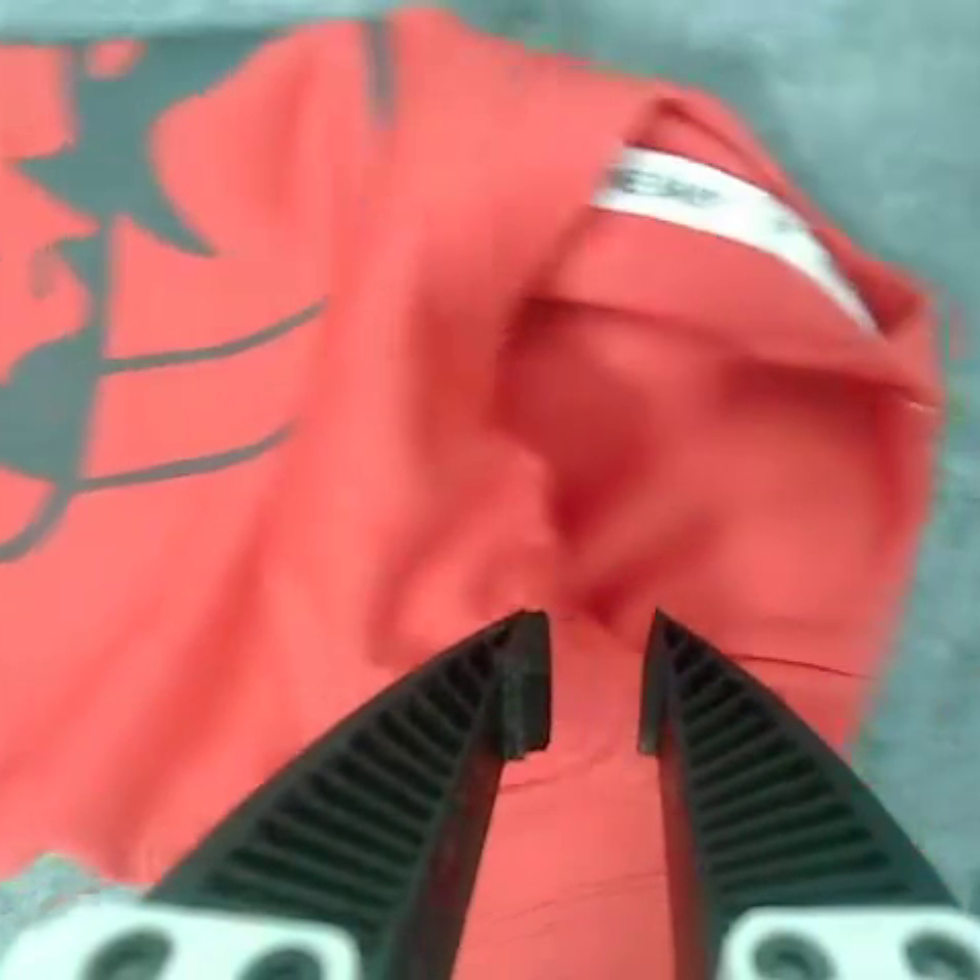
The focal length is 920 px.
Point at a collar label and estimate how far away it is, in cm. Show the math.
Location: (723, 205)
Endpoints: (613, 167), (839, 270)
Span in pixels = sqrt((839 - 613)**2 + (270 - 167)**2) = 248 px
Physical span ~ 4.2 cm
Distance from the camera = focal length * physical span / span in pixels = 920 * 4.2 / 248 = 15.6 cm
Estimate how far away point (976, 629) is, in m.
0.18
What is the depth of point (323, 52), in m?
0.15
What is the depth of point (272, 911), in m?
0.08
